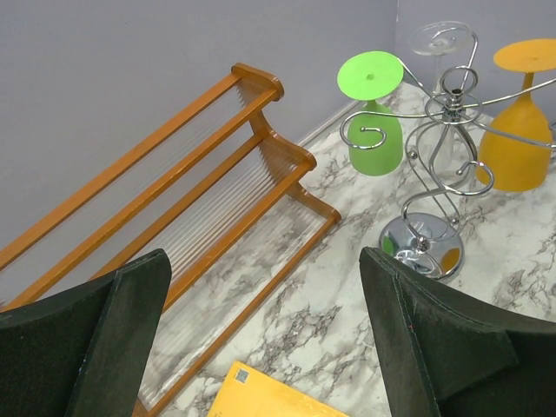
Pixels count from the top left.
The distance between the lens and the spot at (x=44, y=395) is seven centimetres.
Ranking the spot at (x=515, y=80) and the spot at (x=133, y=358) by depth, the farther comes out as the spot at (x=515, y=80).
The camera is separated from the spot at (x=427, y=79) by eighty-nine centimetres.
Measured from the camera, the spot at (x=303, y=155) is fifty-eight centimetres away.
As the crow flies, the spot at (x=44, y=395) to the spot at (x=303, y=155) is fifty-four centimetres.
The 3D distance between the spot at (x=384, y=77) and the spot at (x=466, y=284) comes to thirty-eight centimetres.
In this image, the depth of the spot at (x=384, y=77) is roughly thirty-nine centimetres.
